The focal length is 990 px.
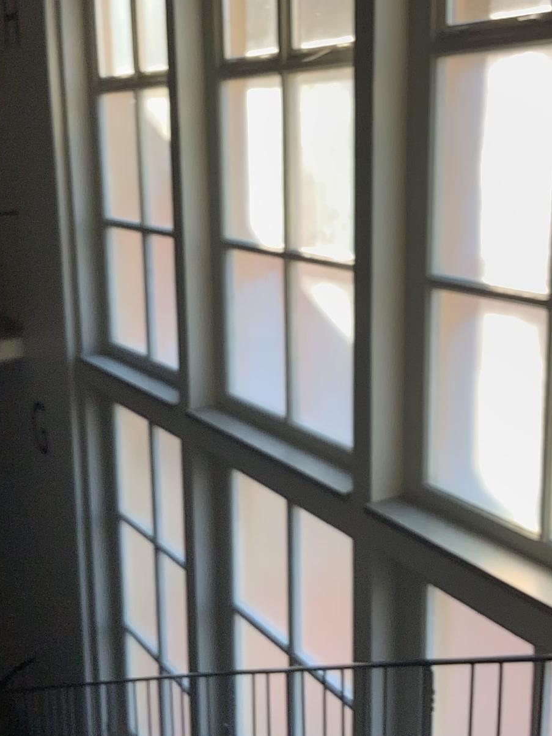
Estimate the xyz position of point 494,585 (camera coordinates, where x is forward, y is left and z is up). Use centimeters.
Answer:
(337, -74, -74)

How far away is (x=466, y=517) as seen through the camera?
373 cm

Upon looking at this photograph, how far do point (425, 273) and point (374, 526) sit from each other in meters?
1.04

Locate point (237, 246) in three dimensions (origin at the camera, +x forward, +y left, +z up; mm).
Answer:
(4894, 193, 601)

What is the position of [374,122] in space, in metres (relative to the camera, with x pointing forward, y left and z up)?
(3.68, -0.37, 0.91)

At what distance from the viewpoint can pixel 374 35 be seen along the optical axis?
362cm

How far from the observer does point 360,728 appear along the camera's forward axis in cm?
438

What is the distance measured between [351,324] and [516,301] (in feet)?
2.55

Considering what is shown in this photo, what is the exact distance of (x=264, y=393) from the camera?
16.3 ft

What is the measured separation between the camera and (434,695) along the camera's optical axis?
4061 mm

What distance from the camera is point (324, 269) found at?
447 cm

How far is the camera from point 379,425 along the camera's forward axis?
13.0 ft

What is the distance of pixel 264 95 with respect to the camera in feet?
15.3

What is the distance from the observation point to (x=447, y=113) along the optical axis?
370 centimetres
